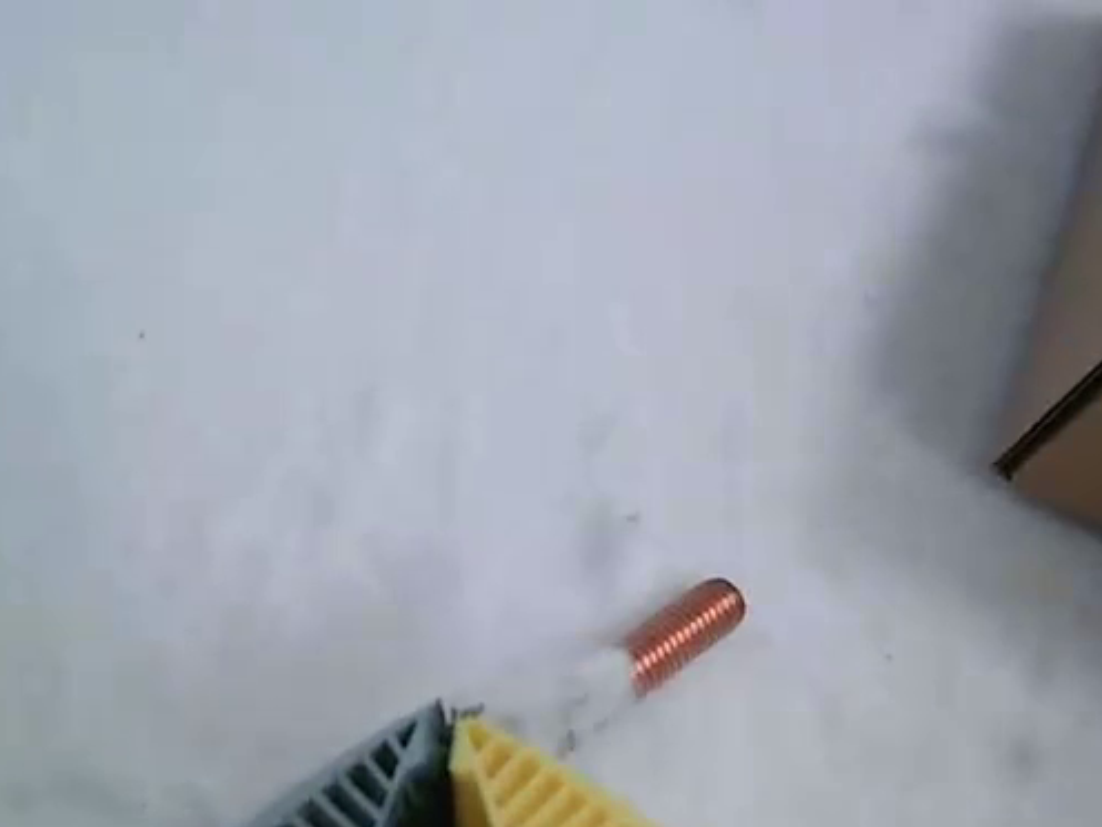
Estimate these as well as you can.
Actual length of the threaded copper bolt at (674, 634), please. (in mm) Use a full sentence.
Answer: Based on the photo, the length of the threaded copper bolt at (674, 634) is estimated at 22mm.
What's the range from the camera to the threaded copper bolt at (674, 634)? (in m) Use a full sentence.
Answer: Relative to the camera, the threaded copper bolt at (674, 634) sits at a depth of 0.161m.
